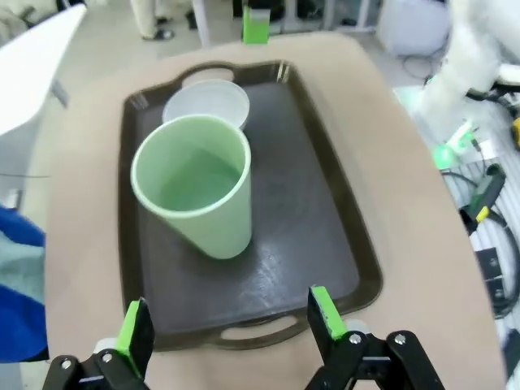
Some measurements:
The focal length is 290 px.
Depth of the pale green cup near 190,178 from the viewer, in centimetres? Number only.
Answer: 28.9
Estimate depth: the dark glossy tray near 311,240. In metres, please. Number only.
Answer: 0.342
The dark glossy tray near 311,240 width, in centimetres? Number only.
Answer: 29.1
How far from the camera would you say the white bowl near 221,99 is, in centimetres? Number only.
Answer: 40.7
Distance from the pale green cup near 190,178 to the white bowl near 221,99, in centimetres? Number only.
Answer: 17.2
